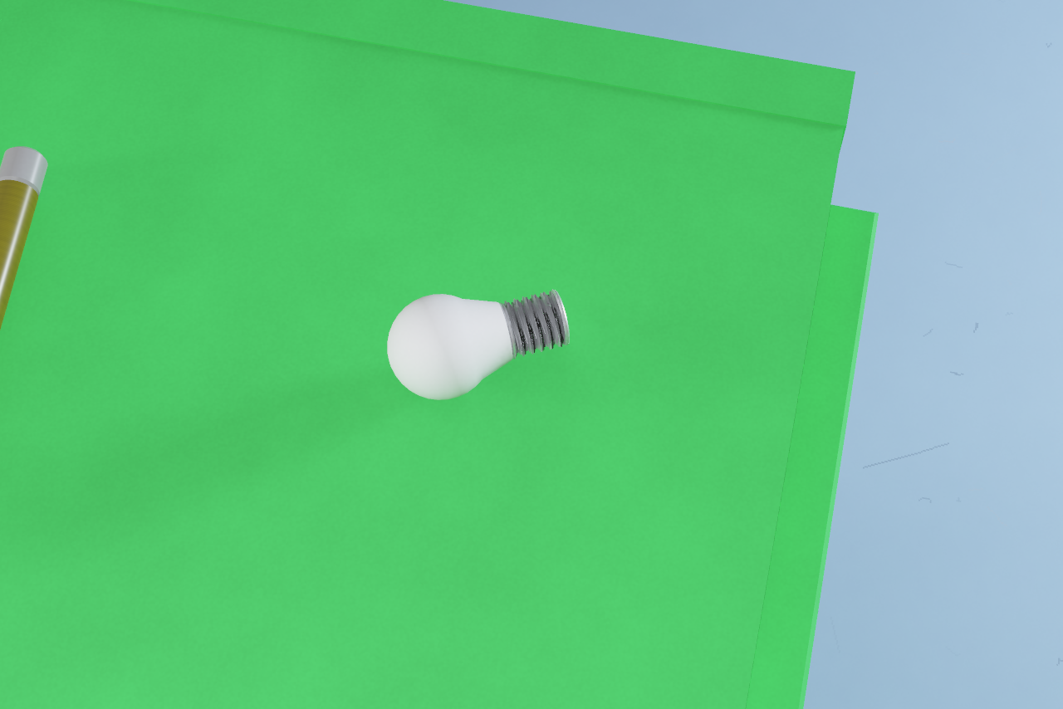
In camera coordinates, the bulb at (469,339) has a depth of 33.8 centimetres.
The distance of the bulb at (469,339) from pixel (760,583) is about 7.3 centimetres.
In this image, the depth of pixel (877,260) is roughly 86.5 centimetres.
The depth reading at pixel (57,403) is 35.2 centimetres.
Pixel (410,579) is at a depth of 33.3 centimetres.
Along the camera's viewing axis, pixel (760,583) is 33.3 centimetres out.
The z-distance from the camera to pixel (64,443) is 34.8 centimetres.
